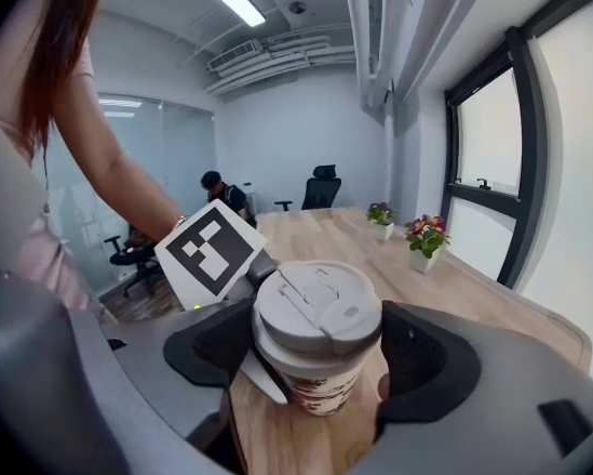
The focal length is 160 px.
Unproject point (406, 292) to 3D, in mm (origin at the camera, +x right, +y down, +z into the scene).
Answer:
(249, 132, 319)

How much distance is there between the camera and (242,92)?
2.423 m

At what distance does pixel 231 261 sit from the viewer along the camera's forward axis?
0.421ft

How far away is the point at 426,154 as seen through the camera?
3.470 feet

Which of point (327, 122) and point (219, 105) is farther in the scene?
point (219, 105)

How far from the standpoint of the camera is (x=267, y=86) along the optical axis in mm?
2241

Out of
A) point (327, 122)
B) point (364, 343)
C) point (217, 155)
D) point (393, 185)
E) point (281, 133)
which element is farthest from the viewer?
point (217, 155)

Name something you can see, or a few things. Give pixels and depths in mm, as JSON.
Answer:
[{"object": "off-white lid", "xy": [318, 311], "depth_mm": 81}]

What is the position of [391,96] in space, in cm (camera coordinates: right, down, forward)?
(113.2, -171.7, 137.5)

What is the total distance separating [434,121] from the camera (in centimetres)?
91.0

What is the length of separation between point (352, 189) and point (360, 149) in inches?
25.26

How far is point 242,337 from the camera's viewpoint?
79 millimetres

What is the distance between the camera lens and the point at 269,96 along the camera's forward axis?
90.77 inches

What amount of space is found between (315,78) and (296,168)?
5.173 feet

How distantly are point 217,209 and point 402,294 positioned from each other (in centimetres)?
38.7

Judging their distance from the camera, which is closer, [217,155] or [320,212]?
[320,212]

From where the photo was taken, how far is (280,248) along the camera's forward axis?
0.624m

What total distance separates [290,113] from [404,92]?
1.794 m
